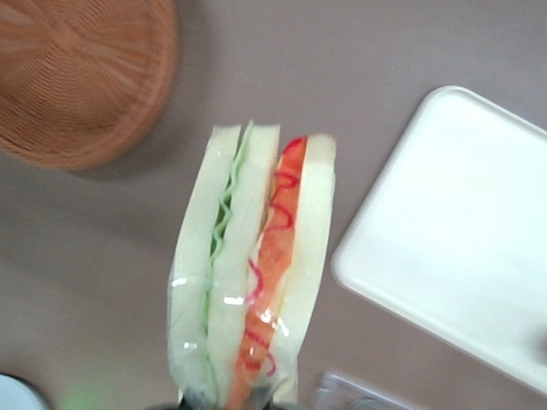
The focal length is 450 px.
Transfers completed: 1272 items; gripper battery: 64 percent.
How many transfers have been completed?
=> 1272 items
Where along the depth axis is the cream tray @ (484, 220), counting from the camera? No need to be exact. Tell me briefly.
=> It's roughly 506 millimeters from the lens.
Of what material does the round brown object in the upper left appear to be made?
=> It appears to be made of woven wicker or a similar woven material.
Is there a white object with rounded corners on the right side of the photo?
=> Yes, there is.
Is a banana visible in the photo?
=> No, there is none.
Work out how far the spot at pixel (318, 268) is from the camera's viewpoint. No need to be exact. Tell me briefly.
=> Looks like 134 millimeters.
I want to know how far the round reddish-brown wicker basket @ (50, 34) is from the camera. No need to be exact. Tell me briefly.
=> It's 540 millimeters away.
